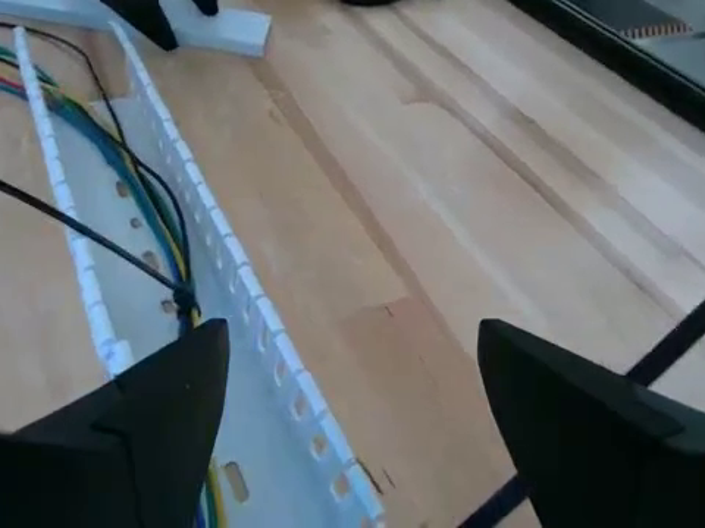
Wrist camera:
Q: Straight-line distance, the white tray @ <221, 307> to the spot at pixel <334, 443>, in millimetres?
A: ~92mm
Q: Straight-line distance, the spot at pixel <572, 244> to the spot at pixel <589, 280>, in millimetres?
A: ~25mm
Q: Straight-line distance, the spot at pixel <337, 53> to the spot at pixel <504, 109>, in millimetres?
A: ~130mm
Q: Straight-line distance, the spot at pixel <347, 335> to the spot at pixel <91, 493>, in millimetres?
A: ~155mm
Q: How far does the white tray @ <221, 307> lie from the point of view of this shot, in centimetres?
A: ~19.5cm
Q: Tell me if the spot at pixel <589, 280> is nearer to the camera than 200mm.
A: no
